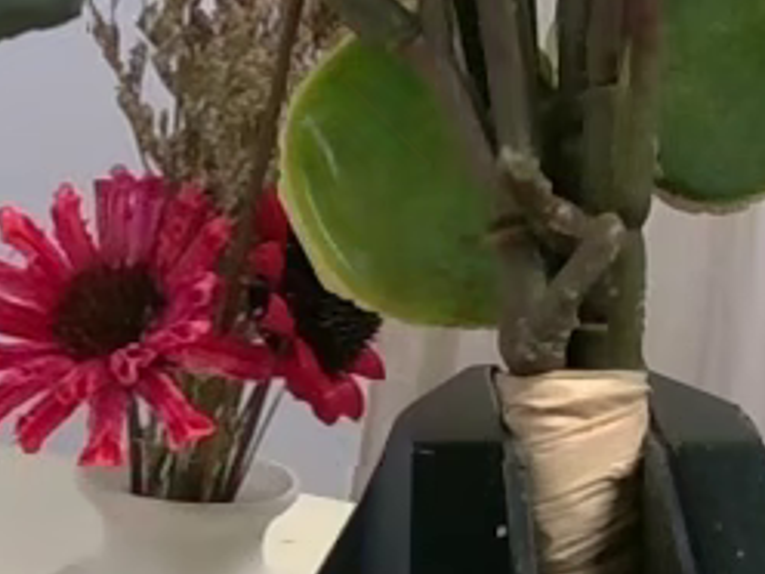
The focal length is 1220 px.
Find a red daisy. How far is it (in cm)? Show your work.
Position in the image: (103, 316)
Edge pixels: (61, 190), (129, 421)
Span in pixels = sqrt((129 - 61)^2 + (421 - 190)^2) = 241 px
Physical span: about 4.4 cm
Distance = focal length * physical span / span in pixels = 1220 * 4.4 / 241 = 22.3 cm
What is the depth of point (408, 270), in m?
0.099
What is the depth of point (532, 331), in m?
0.085
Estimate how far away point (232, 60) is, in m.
0.213
